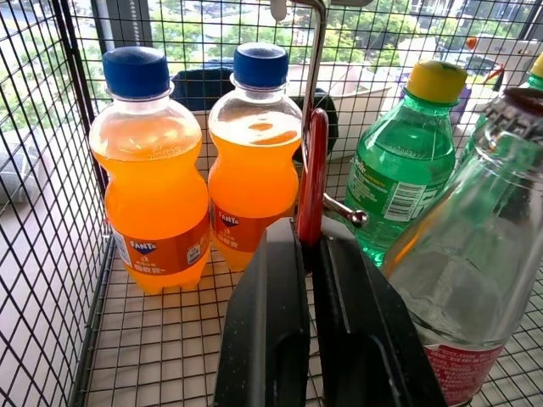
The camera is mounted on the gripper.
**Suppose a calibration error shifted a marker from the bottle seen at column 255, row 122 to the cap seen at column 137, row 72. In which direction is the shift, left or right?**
left

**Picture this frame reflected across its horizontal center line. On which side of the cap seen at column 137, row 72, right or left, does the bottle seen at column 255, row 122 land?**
right

